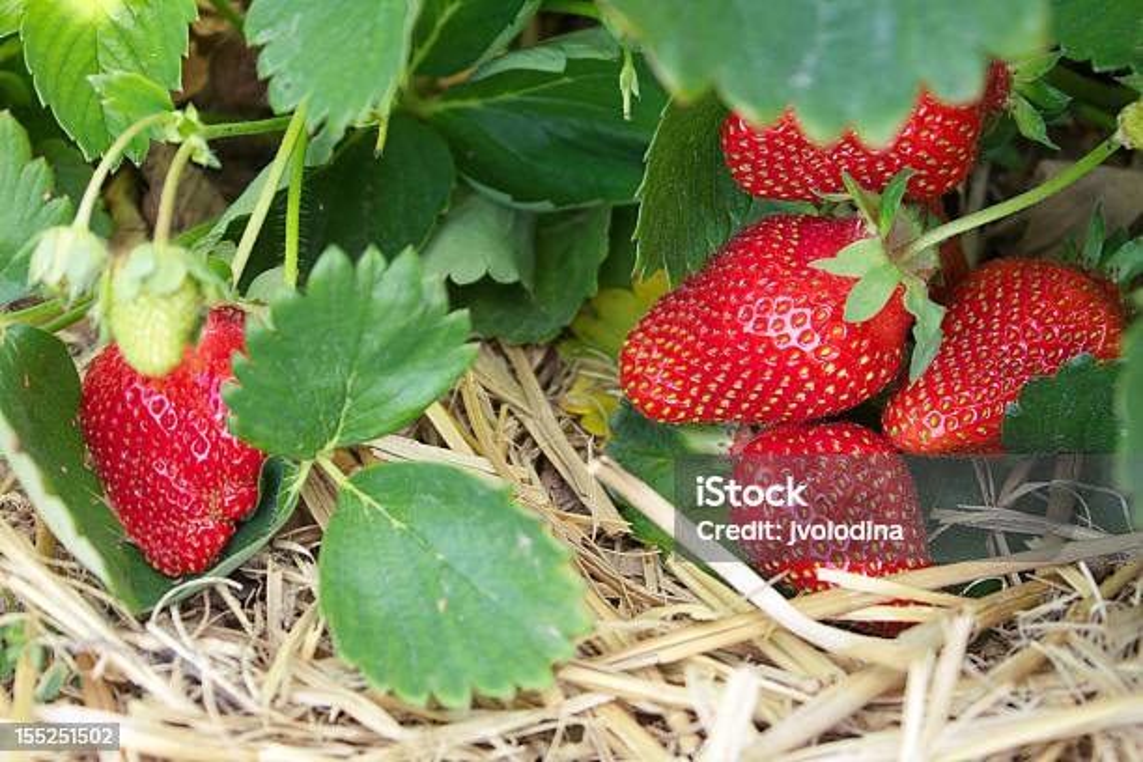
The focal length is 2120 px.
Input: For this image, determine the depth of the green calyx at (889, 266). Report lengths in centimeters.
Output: 31.5 cm.
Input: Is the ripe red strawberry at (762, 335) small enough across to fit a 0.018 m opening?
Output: No.
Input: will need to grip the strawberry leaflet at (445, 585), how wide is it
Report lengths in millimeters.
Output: 38 mm.
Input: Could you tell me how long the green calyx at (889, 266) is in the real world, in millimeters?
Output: 31 mm.
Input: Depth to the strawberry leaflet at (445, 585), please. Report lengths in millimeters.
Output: 291 mm.
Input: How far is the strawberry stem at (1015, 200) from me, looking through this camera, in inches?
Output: 12.5 in.
